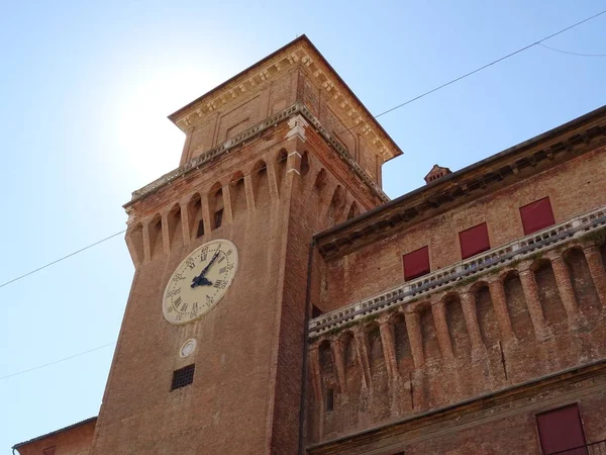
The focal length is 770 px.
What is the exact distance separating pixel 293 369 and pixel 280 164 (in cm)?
755

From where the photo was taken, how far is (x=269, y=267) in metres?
22.9

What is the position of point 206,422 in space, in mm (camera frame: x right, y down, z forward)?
(-2591, 5222, 20562)

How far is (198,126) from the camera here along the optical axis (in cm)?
3256

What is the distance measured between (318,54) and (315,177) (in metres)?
7.29

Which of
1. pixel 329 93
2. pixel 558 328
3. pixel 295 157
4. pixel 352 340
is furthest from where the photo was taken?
pixel 329 93

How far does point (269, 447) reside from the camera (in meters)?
18.7

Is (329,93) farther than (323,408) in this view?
Yes

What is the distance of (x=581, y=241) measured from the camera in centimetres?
1817

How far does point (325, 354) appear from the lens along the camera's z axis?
21750 mm

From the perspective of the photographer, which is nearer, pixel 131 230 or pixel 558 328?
pixel 558 328

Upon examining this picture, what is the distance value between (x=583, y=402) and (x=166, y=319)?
13125 millimetres

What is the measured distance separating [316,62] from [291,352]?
14.1 metres

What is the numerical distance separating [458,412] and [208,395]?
7004mm

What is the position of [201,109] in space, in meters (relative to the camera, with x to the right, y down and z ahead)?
(-4.33, -5.02, 32.69)

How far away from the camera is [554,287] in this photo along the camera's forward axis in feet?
60.4

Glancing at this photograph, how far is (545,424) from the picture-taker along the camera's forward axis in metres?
16.5

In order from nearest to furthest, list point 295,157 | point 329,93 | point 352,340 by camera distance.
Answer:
point 352,340 → point 295,157 → point 329,93

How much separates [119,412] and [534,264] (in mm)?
12820

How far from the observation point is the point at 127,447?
862 inches

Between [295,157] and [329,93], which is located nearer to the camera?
[295,157]

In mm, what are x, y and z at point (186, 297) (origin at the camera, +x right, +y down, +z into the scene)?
(-3721, 2239, 24422)

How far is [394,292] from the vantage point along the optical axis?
21047 mm
